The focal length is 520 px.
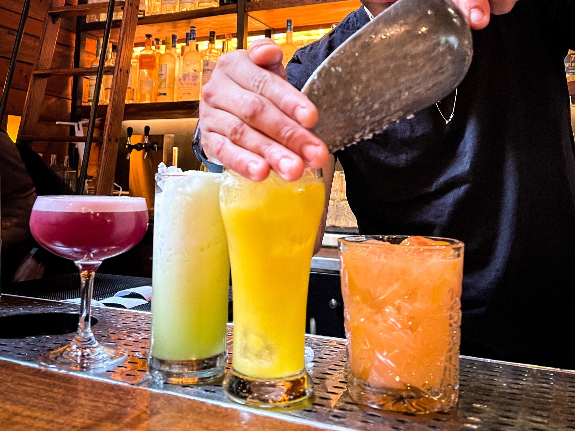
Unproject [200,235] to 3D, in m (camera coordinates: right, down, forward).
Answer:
(-0.10, 0.02, 0.62)

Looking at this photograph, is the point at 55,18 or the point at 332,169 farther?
the point at 55,18

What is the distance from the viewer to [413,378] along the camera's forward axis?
1.78ft

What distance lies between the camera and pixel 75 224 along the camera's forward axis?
73 centimetres

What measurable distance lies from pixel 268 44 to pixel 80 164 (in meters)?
3.19

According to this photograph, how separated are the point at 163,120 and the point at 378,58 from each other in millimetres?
2914

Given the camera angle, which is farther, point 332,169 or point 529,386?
point 332,169

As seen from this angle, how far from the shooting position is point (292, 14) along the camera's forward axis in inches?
107

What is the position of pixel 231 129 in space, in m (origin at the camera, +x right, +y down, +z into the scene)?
(-0.06, -0.10, 0.57)

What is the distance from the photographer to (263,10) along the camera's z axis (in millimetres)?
2678

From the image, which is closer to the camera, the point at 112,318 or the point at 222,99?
the point at 222,99

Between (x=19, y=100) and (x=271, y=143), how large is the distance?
134 inches

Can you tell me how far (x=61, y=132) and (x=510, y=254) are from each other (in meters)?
3.17

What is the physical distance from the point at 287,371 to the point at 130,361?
0.80 feet

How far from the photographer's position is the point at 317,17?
2725mm

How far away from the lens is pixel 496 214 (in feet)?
3.82

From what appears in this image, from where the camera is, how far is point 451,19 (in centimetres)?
59

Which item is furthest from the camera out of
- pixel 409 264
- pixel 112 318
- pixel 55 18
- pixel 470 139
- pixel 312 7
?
pixel 55 18

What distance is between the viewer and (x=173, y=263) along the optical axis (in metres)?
0.62

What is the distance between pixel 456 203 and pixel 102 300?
2.70 ft

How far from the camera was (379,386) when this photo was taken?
55cm

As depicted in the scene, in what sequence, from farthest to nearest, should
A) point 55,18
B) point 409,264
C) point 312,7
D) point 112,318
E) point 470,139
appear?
1. point 55,18
2. point 312,7
3. point 470,139
4. point 112,318
5. point 409,264

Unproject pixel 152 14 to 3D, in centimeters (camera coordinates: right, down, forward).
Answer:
(-78, -117, 302)
